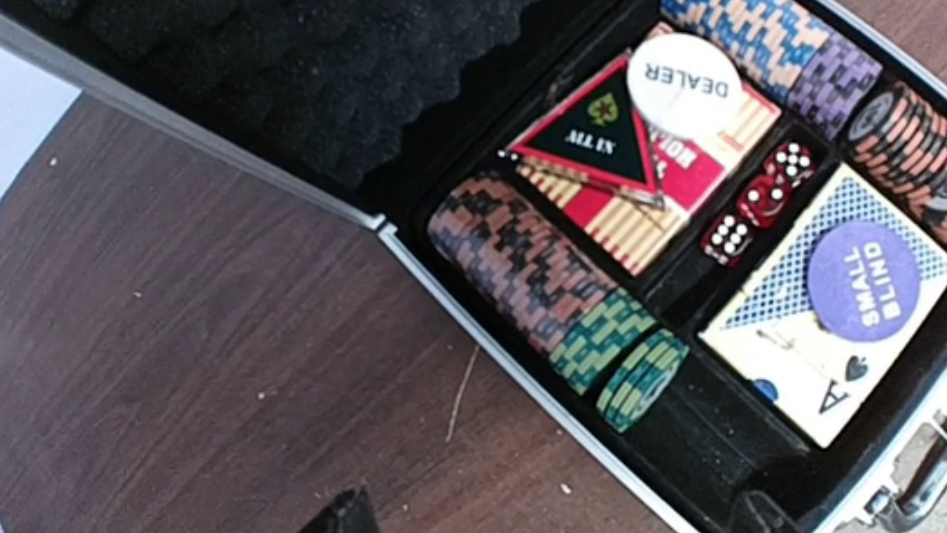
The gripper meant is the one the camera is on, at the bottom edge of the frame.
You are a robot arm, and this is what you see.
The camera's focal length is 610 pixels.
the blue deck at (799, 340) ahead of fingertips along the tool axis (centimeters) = 10.7
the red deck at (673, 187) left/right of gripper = right
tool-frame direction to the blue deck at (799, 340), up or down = down
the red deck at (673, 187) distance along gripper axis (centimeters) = 15.3
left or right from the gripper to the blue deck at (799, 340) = right
